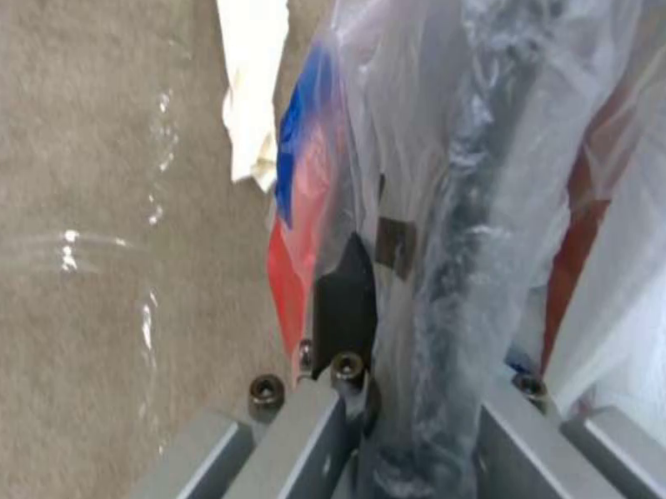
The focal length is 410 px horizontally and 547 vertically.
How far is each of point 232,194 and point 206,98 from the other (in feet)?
0.295

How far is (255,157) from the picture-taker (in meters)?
0.437

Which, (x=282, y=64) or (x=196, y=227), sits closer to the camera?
(x=196, y=227)

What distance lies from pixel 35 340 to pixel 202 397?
16.4 cm

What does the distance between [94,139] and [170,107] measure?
3.25 inches

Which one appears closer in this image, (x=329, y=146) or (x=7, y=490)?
(x=329, y=146)

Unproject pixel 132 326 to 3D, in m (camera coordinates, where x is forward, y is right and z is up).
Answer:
(0.409, -0.205, -0.059)

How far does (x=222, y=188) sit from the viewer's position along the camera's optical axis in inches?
17.83

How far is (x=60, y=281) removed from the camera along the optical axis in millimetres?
399

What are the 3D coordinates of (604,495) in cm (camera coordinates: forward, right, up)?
(6.7, 4.6, -3.1)

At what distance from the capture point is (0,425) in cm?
36.7

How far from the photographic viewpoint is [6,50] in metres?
0.423

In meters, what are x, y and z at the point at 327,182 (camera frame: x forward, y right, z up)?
(0.136, -0.002, 0.017)

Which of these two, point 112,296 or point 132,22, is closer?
point 112,296

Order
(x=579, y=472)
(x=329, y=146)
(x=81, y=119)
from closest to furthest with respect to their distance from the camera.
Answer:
(x=579, y=472)
(x=329, y=146)
(x=81, y=119)

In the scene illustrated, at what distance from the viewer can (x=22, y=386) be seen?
0.376 m

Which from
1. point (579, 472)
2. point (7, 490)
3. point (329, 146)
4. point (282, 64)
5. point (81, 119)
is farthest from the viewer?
point (282, 64)

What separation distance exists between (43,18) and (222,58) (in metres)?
0.189

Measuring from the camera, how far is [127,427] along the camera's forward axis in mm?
392

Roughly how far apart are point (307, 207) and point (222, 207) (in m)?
0.327

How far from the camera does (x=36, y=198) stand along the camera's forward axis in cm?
40.7

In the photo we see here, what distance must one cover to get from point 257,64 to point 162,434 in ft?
1.019

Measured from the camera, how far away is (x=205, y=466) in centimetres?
7.4
